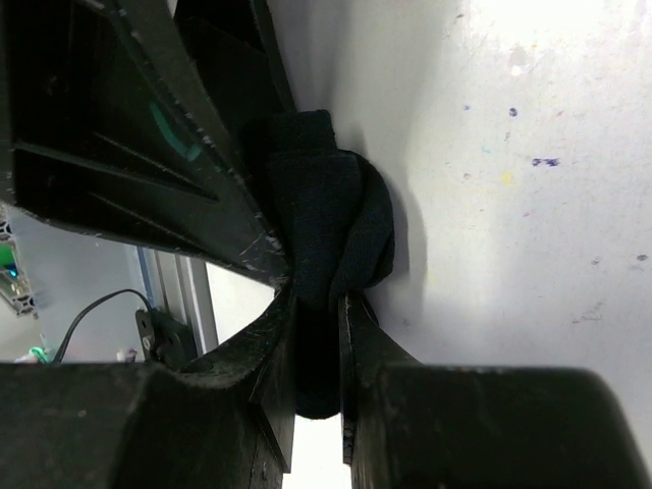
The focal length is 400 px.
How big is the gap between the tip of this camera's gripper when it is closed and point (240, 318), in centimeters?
9.7

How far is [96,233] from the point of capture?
0.116 meters

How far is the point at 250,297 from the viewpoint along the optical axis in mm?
217

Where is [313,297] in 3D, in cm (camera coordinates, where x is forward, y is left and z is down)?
(11.8, 0.6, 1.6)

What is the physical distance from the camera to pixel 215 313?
248mm

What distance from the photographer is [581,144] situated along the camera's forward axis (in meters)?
0.101

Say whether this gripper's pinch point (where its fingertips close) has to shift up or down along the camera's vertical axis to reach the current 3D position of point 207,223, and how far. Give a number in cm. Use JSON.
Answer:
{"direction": "up", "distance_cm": 2.4}

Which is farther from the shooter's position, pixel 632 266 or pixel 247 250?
pixel 247 250

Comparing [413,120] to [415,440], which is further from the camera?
[413,120]

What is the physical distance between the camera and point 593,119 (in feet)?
0.320

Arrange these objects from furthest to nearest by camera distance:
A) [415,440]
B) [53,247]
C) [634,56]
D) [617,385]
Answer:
1. [53,247]
2. [617,385]
3. [634,56]
4. [415,440]

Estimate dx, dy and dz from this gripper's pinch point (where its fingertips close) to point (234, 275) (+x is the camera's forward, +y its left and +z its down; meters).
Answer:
(0.073, 0.050, 0.000)

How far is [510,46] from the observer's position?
0.105m

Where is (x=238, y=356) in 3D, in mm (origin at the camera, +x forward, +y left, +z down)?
(81, 19, 23)

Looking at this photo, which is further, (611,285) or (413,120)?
(413,120)

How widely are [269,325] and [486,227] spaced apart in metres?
0.071

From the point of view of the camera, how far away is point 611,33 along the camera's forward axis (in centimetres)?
9.1

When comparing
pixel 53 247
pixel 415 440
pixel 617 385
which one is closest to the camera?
pixel 415 440

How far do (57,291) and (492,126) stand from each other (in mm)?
553

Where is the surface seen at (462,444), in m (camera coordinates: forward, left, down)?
(0.029, -0.009, 0.015)

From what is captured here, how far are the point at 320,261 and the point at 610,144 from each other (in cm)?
8.0

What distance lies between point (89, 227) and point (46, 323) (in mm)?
612

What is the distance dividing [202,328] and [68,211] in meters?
0.163

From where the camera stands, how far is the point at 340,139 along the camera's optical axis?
0.149 meters

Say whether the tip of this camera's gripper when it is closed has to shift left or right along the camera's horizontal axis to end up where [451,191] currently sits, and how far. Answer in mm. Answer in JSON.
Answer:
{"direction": "right", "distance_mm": 42}

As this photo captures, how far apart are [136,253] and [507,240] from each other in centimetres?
26.1

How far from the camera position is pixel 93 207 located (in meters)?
0.118
